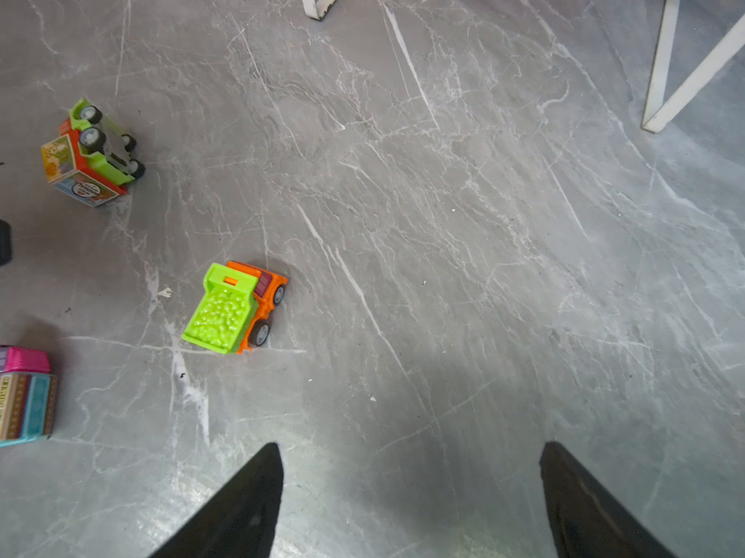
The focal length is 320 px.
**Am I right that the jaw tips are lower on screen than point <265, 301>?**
Yes

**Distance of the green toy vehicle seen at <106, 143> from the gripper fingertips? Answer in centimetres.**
Approximately 24.5 cm

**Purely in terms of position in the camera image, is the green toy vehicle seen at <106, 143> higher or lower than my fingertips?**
Higher

